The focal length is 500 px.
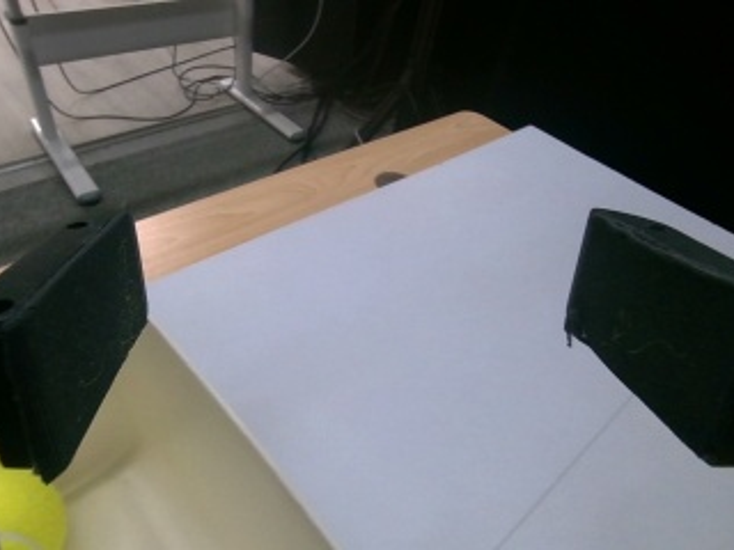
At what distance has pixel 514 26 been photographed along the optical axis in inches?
54.59

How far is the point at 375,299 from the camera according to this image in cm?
41.8

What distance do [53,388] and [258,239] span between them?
1.268ft

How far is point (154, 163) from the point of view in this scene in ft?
5.353

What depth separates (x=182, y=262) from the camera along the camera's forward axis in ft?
1.432

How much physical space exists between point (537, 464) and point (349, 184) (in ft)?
1.167

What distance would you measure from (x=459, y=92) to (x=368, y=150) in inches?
43.15

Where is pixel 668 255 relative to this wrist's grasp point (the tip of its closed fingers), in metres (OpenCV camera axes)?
(0.050, 0.002, -0.029)

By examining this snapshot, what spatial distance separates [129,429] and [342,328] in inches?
6.79

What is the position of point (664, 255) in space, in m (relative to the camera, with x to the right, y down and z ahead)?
(0.045, -0.003, 0.080)

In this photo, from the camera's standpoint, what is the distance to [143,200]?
1.481 meters

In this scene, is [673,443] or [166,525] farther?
[673,443]

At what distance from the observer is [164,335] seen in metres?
0.180

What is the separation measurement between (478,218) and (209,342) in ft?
1.014

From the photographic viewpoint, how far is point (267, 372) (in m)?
0.345

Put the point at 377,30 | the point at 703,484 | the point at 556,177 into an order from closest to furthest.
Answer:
the point at 703,484 < the point at 556,177 < the point at 377,30

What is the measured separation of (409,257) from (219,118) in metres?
1.704

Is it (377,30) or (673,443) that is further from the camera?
(377,30)

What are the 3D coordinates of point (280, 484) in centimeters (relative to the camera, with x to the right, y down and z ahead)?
(-2.6, 6.4, 14.9)

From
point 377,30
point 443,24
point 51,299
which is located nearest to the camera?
point 51,299

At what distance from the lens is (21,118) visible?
66.57 inches

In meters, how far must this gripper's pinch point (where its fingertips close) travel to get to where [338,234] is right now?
0.365

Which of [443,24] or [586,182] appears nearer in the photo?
[586,182]

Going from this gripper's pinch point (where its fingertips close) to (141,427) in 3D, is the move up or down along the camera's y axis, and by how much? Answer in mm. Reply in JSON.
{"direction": "down", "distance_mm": 88}

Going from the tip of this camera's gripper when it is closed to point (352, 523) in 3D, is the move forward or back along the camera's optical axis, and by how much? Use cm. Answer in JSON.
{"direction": "forward", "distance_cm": 17.4}

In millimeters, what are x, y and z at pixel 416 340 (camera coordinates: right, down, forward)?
(37, 51, 393)

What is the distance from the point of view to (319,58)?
1.965 metres
